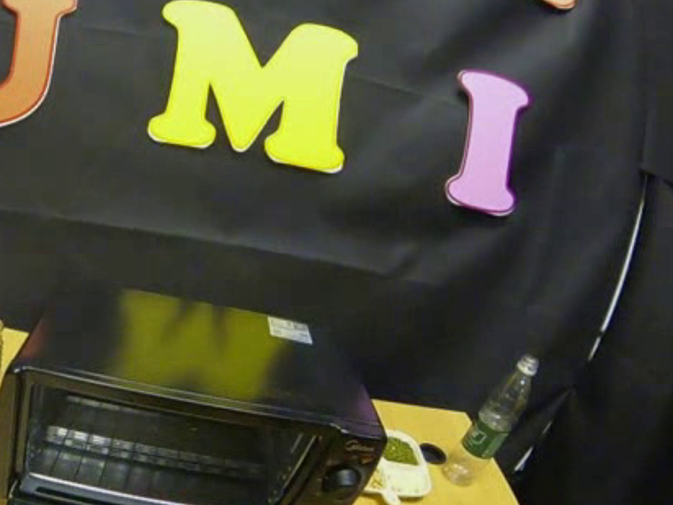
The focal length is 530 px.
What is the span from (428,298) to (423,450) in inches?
13.58

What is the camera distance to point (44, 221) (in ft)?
2.37

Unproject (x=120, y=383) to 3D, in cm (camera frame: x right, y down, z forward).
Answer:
(-15.7, 11.2, 35.2)

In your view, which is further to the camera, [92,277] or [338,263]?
[338,263]

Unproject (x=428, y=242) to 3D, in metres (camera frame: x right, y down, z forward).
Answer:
(0.178, -0.023, 0.976)

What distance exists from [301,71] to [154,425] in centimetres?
67.7

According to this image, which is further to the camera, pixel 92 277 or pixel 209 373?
pixel 92 277

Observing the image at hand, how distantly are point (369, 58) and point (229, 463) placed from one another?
2.488 feet

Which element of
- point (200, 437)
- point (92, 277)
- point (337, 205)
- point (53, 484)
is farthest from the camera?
point (337, 205)

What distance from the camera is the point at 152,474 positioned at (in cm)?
43.6

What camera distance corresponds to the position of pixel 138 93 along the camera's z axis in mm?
756

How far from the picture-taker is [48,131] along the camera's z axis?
0.70 metres

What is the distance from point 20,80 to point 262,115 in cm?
39.7

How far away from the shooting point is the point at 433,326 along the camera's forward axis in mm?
1008

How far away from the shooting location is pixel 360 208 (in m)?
0.93

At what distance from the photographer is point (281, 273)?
903mm

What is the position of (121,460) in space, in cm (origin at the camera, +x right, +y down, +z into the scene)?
(-19.0, 22.7, 43.1)

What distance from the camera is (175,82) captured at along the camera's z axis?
786mm

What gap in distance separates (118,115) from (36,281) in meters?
0.34

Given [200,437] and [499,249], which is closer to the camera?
[200,437]

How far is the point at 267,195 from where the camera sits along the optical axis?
2.860 feet

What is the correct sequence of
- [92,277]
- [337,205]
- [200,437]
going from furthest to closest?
[337,205], [92,277], [200,437]

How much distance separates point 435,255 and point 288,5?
547 mm
